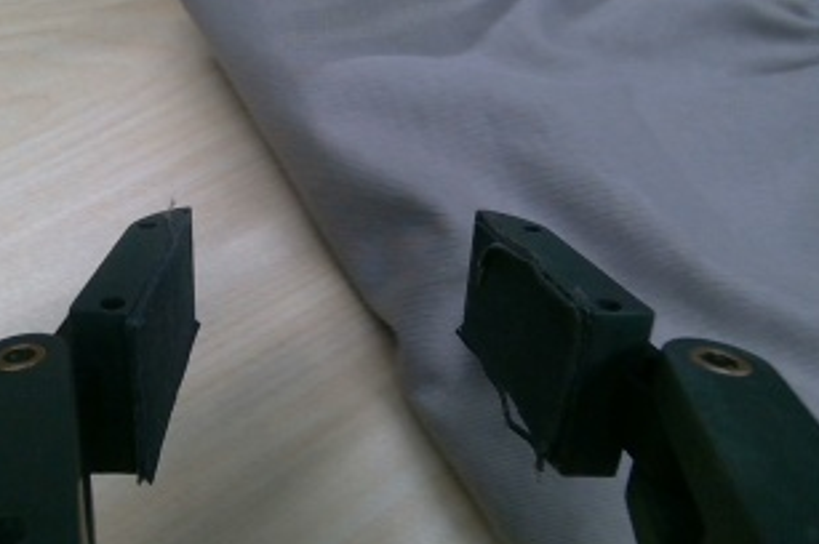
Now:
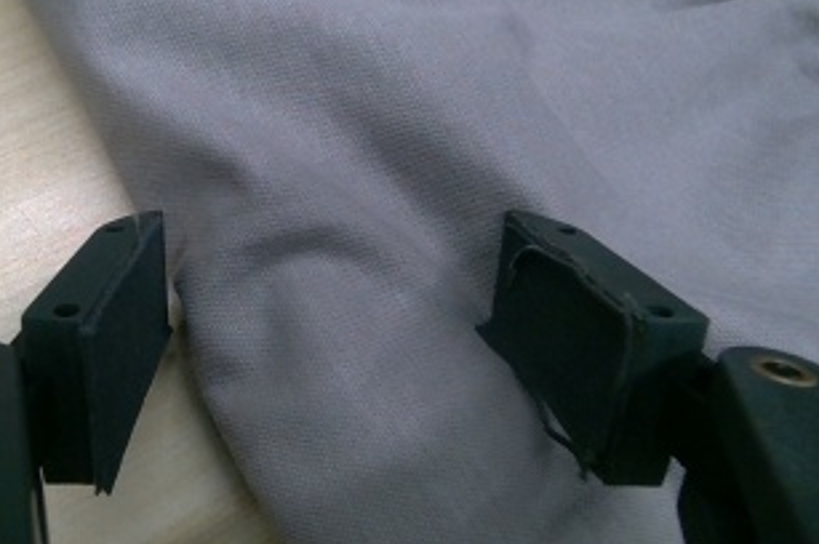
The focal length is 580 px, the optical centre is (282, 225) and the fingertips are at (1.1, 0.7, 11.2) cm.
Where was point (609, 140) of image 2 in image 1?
[711, 185]
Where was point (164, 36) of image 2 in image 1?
[368, 105]
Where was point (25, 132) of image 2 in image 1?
[226, 181]
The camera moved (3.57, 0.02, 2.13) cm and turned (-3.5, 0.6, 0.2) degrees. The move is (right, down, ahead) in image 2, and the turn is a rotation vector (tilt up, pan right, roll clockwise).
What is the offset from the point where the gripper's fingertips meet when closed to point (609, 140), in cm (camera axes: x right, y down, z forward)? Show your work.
Match in image 1: (711, 185)
Lens distortion: small
Without the rotation = (711, 185) rotated by (3.5, -0.6, -0.2) degrees = (704, 148)
Disparity in x = 704 - 609 = 95 px
Pixels from centre = 704 - 282 = 422 px
Depth = (focal length * move right - pixels from centre * move ahead) / disparity = (580 * 3.57 - 422 * 2.13) / 95 = (2070.6 - 898.86) / 95 = 1171.74 / 95 = 12.3 cm
Right of the camera = (x - centre x) * depth / focal length = (609 - 282) * 12.3 / 580 = 6.9 cm
Down from the camera = (y - centre y) * depth / focal length = (140 - 225) * 12.3 / 580 = -1.8 cm
Offset = (right, down, depth) - fingertips = (6.9, -1.8, 12.3) - (1.1, 0.7, 11.2) = (5.8, -2.5, 1.1) cm
If I closed now, would that point be between the fingertips? no
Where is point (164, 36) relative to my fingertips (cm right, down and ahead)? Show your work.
Match in image 1: (368, 105)
Lens distortion: small
Without the rotation = (368, 105) rotated by (3.5, -0.6, -0.2) degrees = (363, 67)
Disparity in x = 363 - 164 = 199 px
Pixels from centre = 363 - 282 = 81 px
Depth = (focal length * move right - pixels from centre * move ahead) / disparity = (580 * 3.57 - 81 * 2.13) / 199 = (2070.6 - 172.53) / 199 = 1898.07 / 199 = 9.5 cm
Right of the camera = (x - centre x) * depth / focal length = (164 - 282) * 9.5 / 580 = -1.9 cm
Down from the camera = (y - centre y) * depth / focal length = (36 - 225) * 9.5 / 580 = -3.1 cm
Offset = (right, down, depth) - fingertips = (-1.9, -3.1, 9.5) - (1.1, 0.7, 11.2) = (-3.0, -3.8, -1.7) cm
If I closed now, would that point be between the fingertips? no
